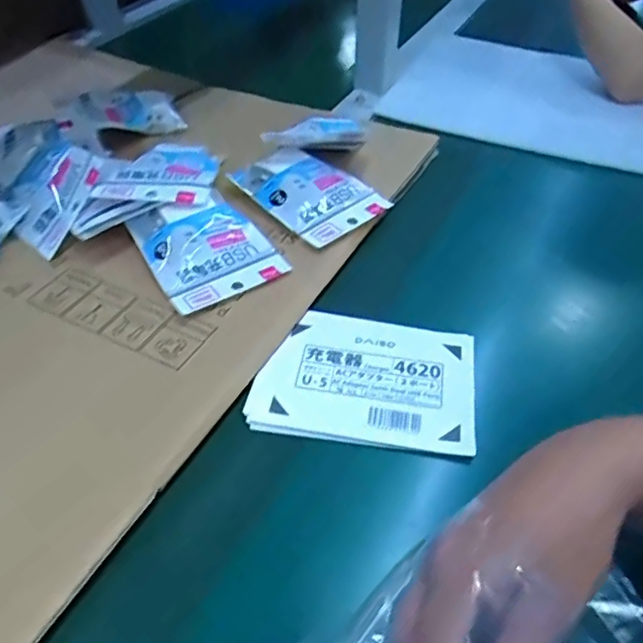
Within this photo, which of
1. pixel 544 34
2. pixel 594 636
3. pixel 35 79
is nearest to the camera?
pixel 594 636

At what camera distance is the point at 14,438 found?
1.536 feet

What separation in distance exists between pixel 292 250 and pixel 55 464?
264 millimetres

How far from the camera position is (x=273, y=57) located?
129.4 centimetres

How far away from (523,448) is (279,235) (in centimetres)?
44.7

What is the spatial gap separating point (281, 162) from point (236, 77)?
90.8cm

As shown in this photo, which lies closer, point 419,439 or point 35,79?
point 419,439

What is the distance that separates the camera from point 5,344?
482mm

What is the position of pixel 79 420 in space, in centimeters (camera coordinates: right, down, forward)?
(-20.5, 8.4, 49.2)

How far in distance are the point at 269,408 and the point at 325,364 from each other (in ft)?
0.180

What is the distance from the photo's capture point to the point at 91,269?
484mm

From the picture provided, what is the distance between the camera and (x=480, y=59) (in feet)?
2.704

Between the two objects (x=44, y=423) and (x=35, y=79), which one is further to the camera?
(x=35, y=79)

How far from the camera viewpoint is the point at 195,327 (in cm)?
42.9

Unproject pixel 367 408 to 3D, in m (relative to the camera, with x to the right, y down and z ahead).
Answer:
(0.031, 0.060, 0.396)

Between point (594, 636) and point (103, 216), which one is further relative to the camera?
point (103, 216)

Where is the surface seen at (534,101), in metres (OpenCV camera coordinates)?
(0.291, -0.300, 0.792)

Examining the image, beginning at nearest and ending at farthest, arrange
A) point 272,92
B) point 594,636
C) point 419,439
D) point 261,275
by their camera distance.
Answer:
point 594,636
point 419,439
point 261,275
point 272,92

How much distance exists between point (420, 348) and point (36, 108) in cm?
50.6

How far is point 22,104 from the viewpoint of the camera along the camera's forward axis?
0.642 m

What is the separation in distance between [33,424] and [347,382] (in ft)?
0.879

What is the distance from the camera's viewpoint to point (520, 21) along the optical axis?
2.820ft

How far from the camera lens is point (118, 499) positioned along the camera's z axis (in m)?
0.479
